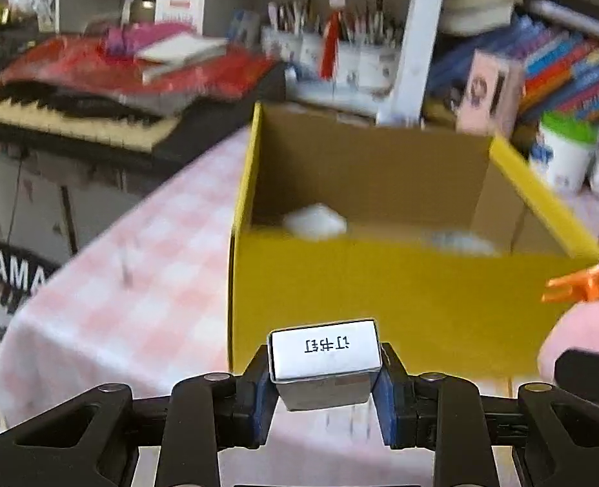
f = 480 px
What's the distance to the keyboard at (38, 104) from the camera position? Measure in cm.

Around 65.9cm

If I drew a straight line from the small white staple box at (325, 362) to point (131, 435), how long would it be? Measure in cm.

Around 4.8cm

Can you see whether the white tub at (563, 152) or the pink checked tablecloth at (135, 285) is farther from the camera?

The white tub

